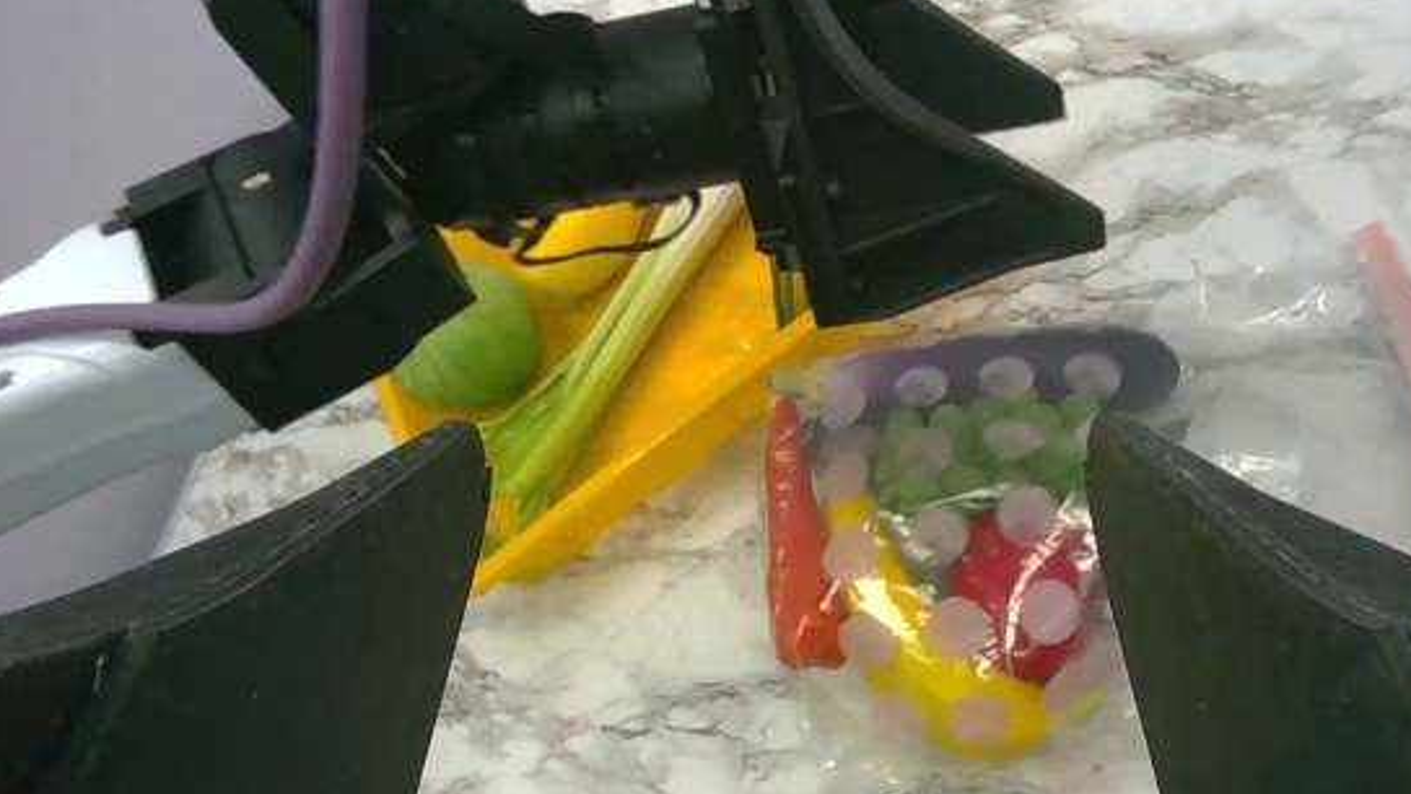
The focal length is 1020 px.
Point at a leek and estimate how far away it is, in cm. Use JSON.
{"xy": [538, 439], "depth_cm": 64.4}
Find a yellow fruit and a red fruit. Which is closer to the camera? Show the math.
Yellow fruit: at (553, 284), depth ≈ 65.9 cm
Red fruit: at (1020, 574), depth ≈ 42.8 cm
Compare the depths: 42.8 < 65.9
Closer: red fruit
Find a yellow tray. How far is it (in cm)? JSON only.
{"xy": [727, 382], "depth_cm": 55.4}
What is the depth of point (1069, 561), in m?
0.427
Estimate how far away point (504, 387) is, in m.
0.645
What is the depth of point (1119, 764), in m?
0.467
